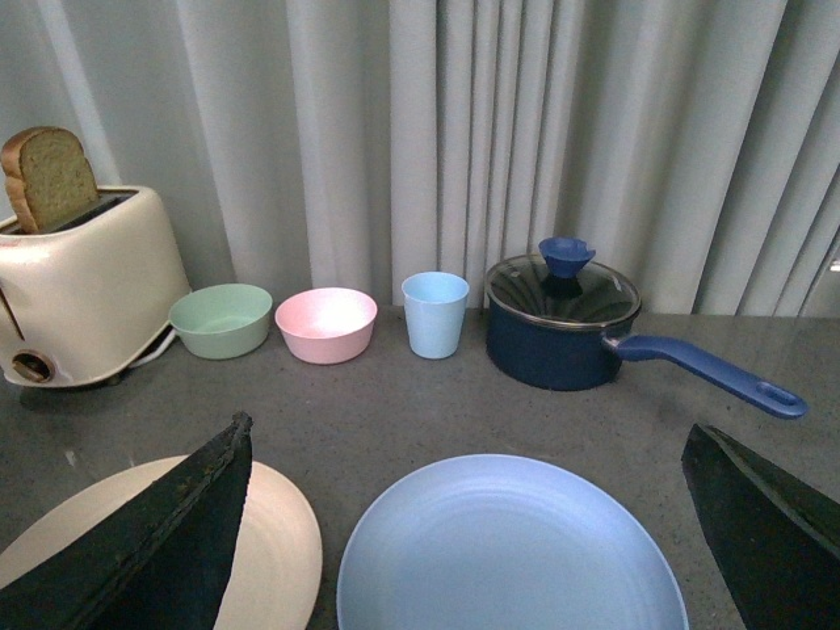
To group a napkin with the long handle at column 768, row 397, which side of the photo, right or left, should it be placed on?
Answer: right
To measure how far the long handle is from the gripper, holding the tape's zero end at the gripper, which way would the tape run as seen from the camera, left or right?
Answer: right
